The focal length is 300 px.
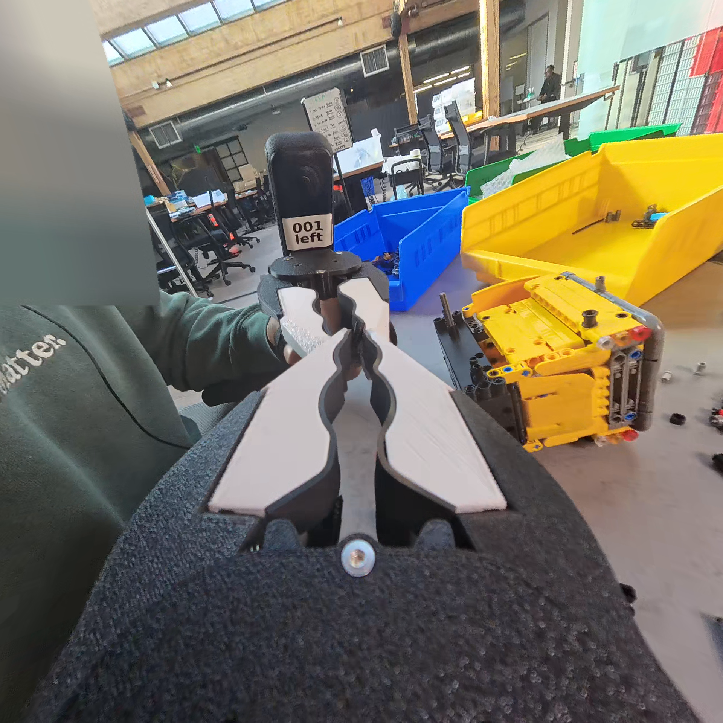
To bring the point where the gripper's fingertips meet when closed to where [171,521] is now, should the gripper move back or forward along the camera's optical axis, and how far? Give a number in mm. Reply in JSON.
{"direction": "back", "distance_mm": 92}

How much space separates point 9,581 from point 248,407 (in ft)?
0.524

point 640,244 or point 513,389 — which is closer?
point 513,389

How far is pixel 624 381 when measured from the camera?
0.174m

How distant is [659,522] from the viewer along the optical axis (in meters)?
0.166

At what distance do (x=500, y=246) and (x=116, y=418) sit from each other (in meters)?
0.491

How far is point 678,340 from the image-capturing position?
265 mm

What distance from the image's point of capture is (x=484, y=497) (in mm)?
65

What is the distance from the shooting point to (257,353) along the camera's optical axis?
34.5 centimetres

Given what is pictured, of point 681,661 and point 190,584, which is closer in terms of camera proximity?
point 190,584

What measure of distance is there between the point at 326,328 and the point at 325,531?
14.2 centimetres

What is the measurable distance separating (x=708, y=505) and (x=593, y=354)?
0.105 metres

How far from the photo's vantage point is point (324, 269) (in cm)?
22.7

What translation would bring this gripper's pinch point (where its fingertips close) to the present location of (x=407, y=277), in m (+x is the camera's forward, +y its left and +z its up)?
(0.260, -0.062, 0.100)

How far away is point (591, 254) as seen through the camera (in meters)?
0.416

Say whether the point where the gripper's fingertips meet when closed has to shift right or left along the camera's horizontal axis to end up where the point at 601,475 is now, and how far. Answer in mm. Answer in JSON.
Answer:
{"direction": "right", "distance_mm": 154}

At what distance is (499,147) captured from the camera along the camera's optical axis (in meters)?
3.343

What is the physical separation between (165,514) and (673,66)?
6220 millimetres

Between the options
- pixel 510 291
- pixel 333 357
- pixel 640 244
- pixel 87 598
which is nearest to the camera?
pixel 333 357

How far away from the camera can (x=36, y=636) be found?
14.4 cm

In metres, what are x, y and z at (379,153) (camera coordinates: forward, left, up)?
(2.575, -0.149, 1.766)

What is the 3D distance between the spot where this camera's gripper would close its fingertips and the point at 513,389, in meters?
0.099

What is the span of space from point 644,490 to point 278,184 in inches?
11.95

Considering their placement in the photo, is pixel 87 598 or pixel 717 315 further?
pixel 717 315

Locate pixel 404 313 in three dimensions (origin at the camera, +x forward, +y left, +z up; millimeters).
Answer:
(440, -63, 69)

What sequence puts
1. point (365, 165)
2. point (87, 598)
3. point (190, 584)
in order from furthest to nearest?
1. point (365, 165)
2. point (87, 598)
3. point (190, 584)

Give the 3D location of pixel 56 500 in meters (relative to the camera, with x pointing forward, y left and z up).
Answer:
(0.165, 0.166, -0.076)
